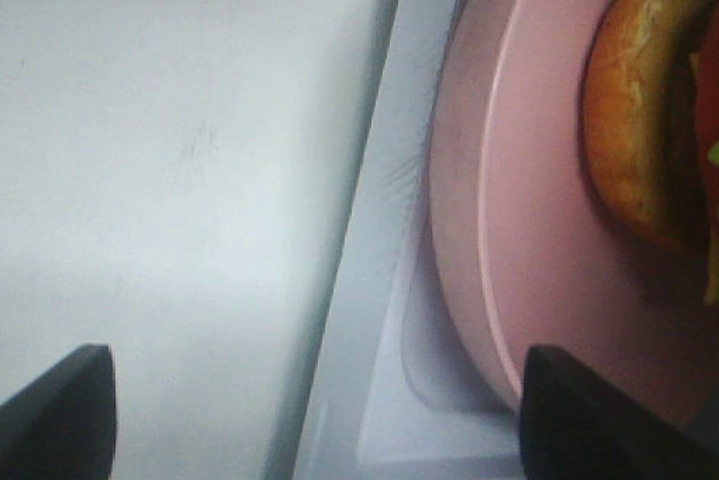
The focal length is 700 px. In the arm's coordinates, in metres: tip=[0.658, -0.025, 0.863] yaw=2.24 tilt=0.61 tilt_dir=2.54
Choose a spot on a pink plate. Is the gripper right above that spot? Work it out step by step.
Pink plate: at (548, 182)
Where the gripper would land: (104, 252)
Offset right in the image: about 0.144 m
Offset up in the image: about 0.016 m
Image right, in the arm's axes = (cos(yaw), sin(yaw)) = (cos(2.24), sin(2.24)) = (-0.620, 0.784)
Image up, in the arm's axes = (-sin(yaw), cos(yaw)) = (-0.784, -0.620)
Move = offset right * image right + offset up * image up = 0.144 * (-0.620, 0.784) + 0.016 * (-0.784, -0.620) = (-0.102, 0.103) m
New position = tip + move = (0.658, -0.025) + (-0.102, 0.103) = (0.556, 0.078) m
Length of the move = sqrt((-0.102)^2 + 0.103^2) = 0.145 m
Lined up (within 0.02 m)? 0.145 >= 0.02, so no
